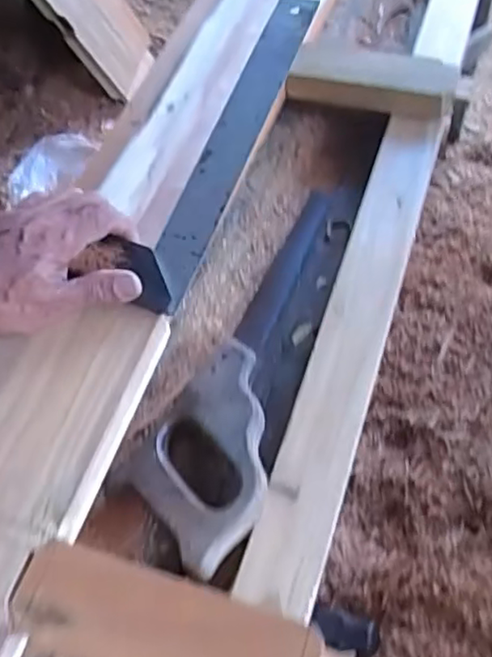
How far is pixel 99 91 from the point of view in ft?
4.573

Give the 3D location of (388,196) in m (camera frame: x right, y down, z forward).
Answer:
(0.132, -0.122, 0.562)

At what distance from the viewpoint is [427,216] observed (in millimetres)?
1097

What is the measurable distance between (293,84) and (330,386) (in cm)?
31.3

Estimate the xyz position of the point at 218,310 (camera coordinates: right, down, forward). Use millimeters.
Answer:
(-24, -17, 560)

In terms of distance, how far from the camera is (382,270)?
1.739 ft

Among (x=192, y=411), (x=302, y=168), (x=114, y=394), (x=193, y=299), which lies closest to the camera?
(x=114, y=394)

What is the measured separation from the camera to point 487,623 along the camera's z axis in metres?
0.670

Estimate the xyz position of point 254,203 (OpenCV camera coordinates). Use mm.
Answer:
(9, -126, 627)

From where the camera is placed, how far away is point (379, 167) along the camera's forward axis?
1.914ft

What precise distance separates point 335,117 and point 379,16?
17.9cm

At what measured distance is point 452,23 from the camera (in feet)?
2.217

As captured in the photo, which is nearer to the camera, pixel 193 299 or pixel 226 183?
pixel 226 183

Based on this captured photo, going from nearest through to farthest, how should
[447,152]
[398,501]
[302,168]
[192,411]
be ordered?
[192,411] < [302,168] < [398,501] < [447,152]

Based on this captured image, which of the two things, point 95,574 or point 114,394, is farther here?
point 114,394

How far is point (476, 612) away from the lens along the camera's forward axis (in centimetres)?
68.6

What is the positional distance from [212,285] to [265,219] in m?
0.086

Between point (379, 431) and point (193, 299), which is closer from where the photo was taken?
point (193, 299)

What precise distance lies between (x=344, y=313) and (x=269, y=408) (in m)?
0.099

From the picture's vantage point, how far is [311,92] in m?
0.609

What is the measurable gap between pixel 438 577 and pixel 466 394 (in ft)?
0.784

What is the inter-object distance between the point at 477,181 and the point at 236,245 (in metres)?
0.769

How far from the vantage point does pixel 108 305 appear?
44.4cm
